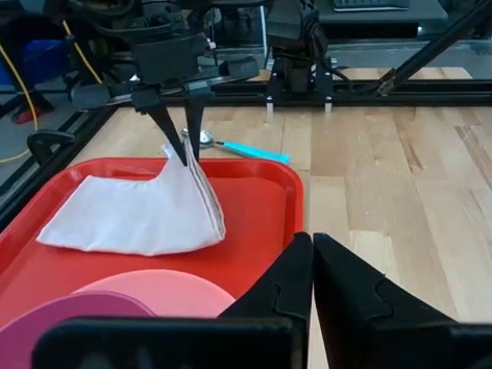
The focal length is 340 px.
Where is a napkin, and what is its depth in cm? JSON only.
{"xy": [130, 218], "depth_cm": 42.5}
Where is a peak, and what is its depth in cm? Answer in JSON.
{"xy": [188, 166], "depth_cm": 38.6}
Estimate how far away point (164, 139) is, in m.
0.57
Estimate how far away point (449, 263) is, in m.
0.36
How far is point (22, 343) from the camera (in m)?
0.25
